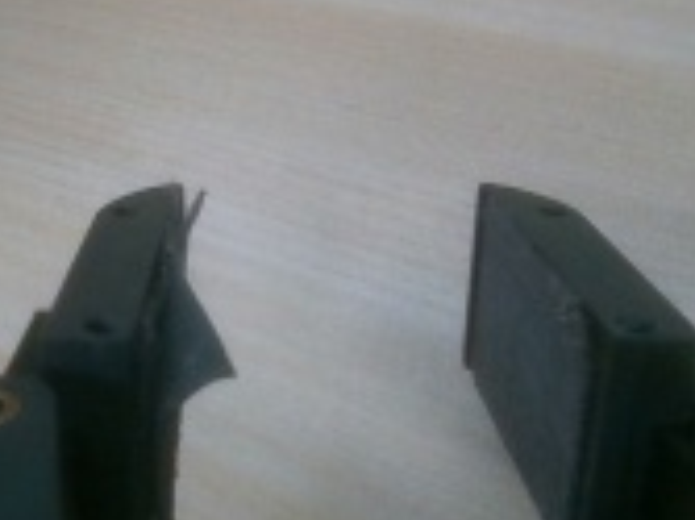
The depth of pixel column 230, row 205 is 154 millimetres.
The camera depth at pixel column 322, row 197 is 150 millimetres.
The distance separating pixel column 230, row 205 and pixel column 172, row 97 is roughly 28 millimetres.
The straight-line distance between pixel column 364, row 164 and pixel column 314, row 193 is 10 millimetres.
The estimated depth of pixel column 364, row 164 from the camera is 151 millimetres.
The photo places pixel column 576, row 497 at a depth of 79 millimetres.
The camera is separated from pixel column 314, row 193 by 151 millimetres.
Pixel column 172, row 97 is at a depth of 166 millimetres.
